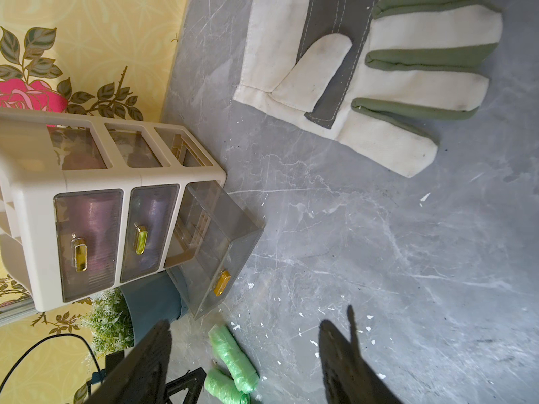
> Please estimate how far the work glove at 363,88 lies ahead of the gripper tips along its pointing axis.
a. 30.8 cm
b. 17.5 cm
b
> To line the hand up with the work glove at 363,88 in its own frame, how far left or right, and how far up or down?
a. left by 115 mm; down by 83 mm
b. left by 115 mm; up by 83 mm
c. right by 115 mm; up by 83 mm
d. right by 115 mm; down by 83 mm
c
